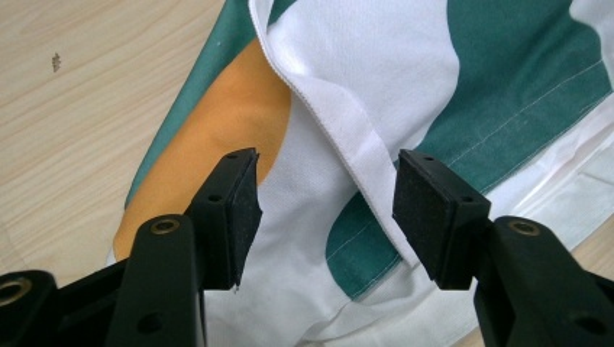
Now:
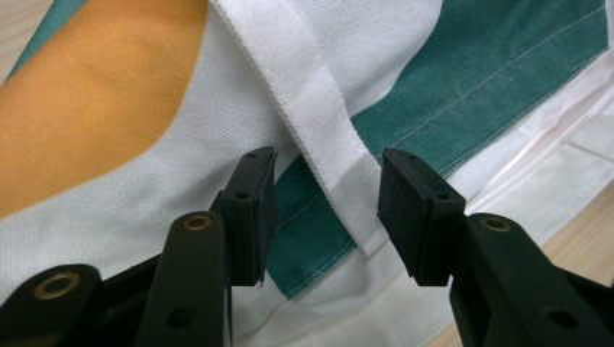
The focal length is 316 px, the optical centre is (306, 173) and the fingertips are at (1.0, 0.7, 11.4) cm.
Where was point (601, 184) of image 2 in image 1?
[612, 208]
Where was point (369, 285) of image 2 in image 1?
[413, 290]
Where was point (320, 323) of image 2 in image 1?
[378, 318]
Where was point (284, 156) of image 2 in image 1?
[347, 195]
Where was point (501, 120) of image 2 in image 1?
[518, 157]
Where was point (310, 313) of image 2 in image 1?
[370, 310]
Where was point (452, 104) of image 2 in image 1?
[475, 147]
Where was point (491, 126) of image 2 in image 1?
[509, 163]
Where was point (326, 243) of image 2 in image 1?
[379, 258]
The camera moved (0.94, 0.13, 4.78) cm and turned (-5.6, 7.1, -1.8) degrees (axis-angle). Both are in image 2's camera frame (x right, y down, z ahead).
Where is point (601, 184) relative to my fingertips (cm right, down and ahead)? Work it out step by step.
In image 1: (612, 208)
Lens distortion: small
With the camera's turn undone = (612, 208) rotated by (5.6, -7.1, 1.8) degrees = (542, 183)
Disparity in x = 542 - 601 = -59 px
Pixels from centre = 542 - 306 = 236 px
Depth = (focal length * move right - pixels from centre * move ahead) / disparity = (316 * 0.94 - 236 * 4.78) / (-59) = (297.04 - 1128.08) / (-59) = -831.04 / (-59) = 14.1 cm
Right of the camera = (x - centre x) * depth / focal length = (601 - 306) * 14.1 / 316 = 13.2 cm
Down from the camera = (y - centre y) * depth / focal length = (184 - 173) * 14.1 / 316 = 0.5 cm
From the fingertips = (right, down, depth) - fingertips = (13.2, 0.5, 14.1) - (1.0, 0.7, 11.4) = (12.2, -0.2, 2.7) cm
Between the fingers? no
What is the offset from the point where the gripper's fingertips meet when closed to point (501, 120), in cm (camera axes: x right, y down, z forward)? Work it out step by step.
In image 1: (518, 157)
Lens distortion: small
With the camera's turn undone = (518, 157) rotated by (5.6, -7.1, 1.8) degrees = (468, 134)
Disparity in x = 468 - 501 = -33 px
Pixels from centre = 468 - 306 = 162 px
Depth = (focal length * move right - pixels from centre * move ahead) / disparity = (316 * 0.94 - 162 * 4.78) / (-33) = (297.04 - 774.36) / (-33) = -477.32 / (-33) = 14.5 cm
Right of the camera = (x - centre x) * depth / focal length = (501 - 306) * 14.5 / 316 = 8.9 cm
Down from the camera = (y - centre y) * depth / focal length = (120 - 173) * 14.5 / 316 = -2.4 cm
From the fingertips = (right, down, depth) - fingertips = (8.9, -2.4, 14.5) - (1.0, 0.7, 11.4) = (7.9, -3.1, 3.1) cm
Between the fingers? no
